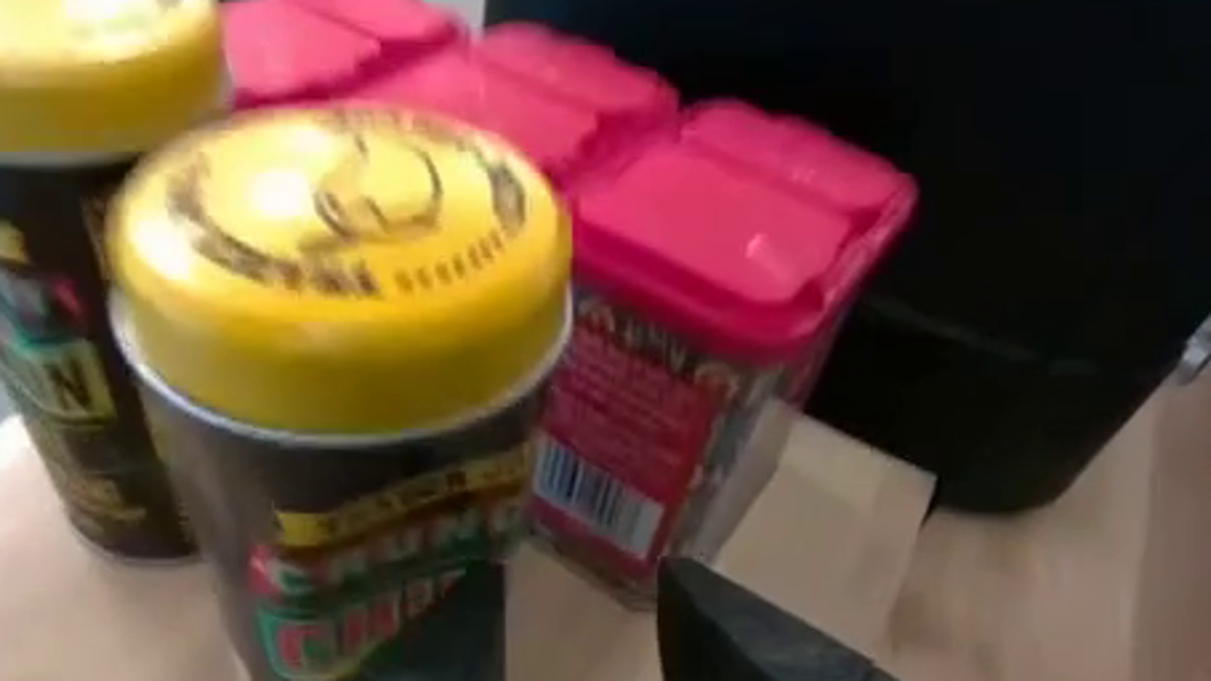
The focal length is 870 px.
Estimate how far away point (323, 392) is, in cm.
8.3
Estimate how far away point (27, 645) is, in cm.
17.3
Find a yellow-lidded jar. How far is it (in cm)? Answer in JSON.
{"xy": [342, 238], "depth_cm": 8.6}
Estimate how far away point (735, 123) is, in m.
0.169
